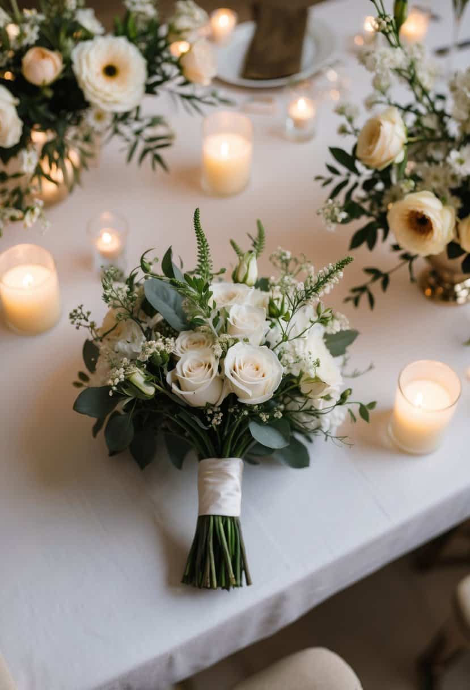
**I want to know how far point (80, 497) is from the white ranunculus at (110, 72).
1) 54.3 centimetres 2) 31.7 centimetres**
1)

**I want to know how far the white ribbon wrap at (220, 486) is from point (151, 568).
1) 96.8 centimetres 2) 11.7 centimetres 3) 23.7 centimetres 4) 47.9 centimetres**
2)

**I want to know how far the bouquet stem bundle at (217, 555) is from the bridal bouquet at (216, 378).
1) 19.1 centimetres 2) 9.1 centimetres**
1)

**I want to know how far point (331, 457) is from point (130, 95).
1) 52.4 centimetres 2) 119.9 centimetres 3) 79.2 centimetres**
1)

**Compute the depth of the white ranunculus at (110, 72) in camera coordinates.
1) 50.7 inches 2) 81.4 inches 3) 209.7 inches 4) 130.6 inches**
1)

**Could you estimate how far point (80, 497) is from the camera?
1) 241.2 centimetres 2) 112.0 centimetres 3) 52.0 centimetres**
2)

